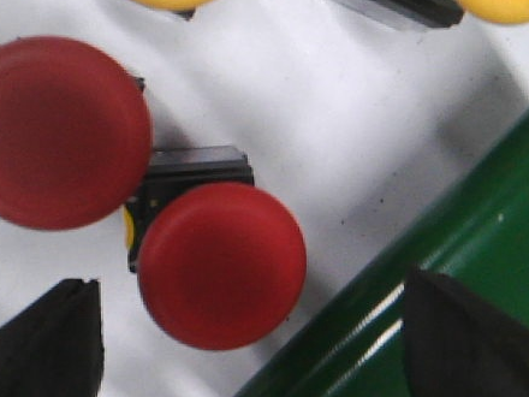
**Suppose the red button seen at (x=49, y=134) gets bumped rightward in the photo. Does that move it toward the centre?**
Yes.

**To centre the red button seen at (x=49, y=134) by extending the frame, which side should I extend, right or left?**
Left.

